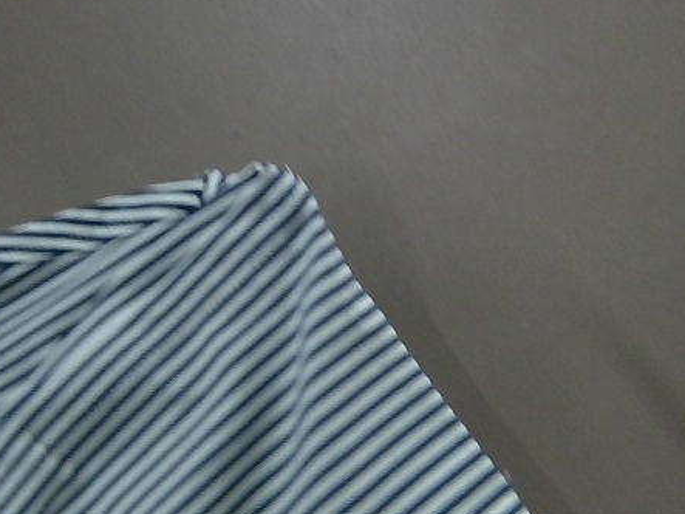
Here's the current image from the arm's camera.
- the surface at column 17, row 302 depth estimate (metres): 0.27
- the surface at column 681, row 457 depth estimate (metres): 0.23
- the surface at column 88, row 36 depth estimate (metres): 0.28
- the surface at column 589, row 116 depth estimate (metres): 0.25
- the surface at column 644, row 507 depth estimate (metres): 0.23
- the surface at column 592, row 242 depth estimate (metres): 0.24
